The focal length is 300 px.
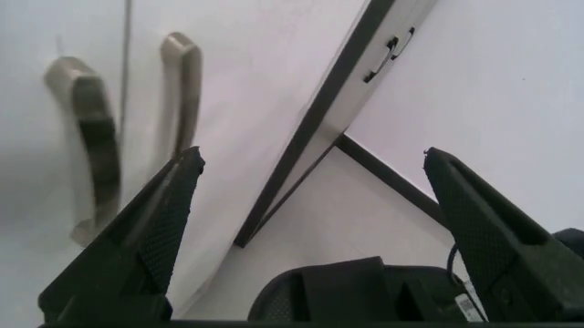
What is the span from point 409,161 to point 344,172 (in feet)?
0.752

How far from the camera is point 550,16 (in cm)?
72.1

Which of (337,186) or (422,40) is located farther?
(337,186)

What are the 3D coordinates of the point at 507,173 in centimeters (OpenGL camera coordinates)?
(69.1, -1.8, -93.5)

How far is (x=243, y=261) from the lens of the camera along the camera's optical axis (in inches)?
28.62

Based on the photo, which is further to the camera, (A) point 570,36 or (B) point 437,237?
(B) point 437,237

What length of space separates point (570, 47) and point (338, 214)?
742 mm

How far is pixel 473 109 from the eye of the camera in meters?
0.882

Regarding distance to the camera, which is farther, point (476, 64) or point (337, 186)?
point (337, 186)

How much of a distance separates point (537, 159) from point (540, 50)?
0.323m

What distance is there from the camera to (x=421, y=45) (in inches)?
33.36

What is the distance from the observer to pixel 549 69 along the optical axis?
0.768m

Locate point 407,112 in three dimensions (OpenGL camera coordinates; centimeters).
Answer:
(37.7, 18.0, -95.8)

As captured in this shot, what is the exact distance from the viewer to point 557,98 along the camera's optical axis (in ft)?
2.597

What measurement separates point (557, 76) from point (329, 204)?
70.6 cm

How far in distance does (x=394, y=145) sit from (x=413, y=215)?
29.4 centimetres

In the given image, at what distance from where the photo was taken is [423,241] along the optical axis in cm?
105.4

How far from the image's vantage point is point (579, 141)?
2.697 ft

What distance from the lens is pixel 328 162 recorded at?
1093 millimetres

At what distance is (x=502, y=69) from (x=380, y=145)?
1.344 feet

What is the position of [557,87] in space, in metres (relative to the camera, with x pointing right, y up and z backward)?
(0.709, 0.216, -0.779)
